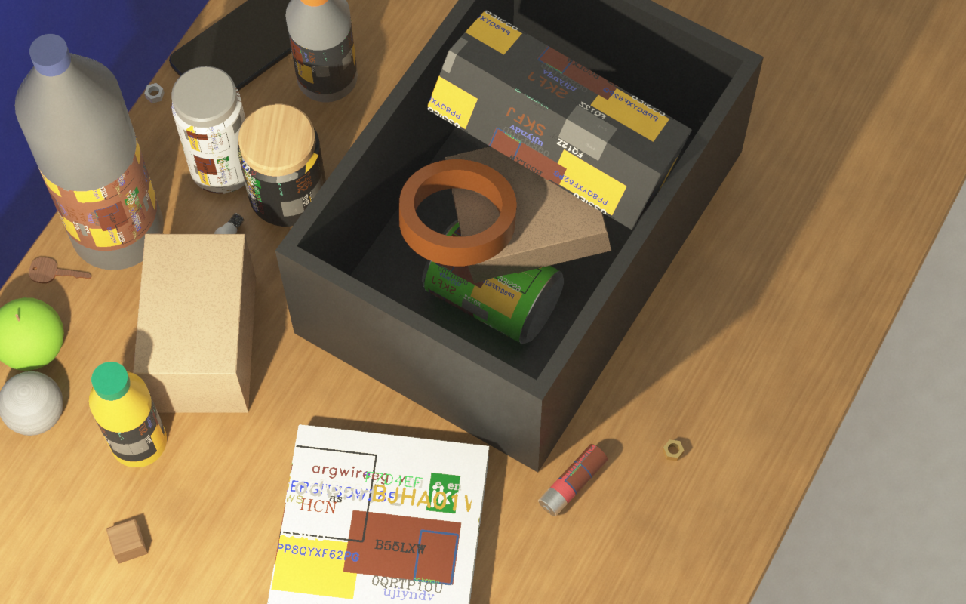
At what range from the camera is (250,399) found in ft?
5.81

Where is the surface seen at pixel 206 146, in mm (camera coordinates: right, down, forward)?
(-249, -141, 1769)

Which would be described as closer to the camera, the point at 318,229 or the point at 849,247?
the point at 318,229

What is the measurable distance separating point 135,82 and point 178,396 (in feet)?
2.51

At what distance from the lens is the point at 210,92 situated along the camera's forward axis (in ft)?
5.72

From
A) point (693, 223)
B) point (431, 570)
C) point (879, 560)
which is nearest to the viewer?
point (431, 570)

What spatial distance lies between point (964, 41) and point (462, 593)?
2.452 feet

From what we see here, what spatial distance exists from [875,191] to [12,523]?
849mm

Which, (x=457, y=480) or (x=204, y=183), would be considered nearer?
(x=457, y=480)

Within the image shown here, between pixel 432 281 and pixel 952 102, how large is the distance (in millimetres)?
546

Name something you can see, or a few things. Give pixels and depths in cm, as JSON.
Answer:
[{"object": "nut", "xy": [152, 88], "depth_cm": 190.3}, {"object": "bottle", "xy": [126, 415], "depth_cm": 164.6}]

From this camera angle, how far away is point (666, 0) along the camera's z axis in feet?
6.39

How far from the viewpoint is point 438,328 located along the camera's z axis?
161.2cm

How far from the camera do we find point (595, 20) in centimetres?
180.0

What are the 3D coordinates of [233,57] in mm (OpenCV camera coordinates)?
(-243, -238, 1912)

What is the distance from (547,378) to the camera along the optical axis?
1.59 meters

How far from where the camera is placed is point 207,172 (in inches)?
71.48

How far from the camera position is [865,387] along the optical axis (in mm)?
2449
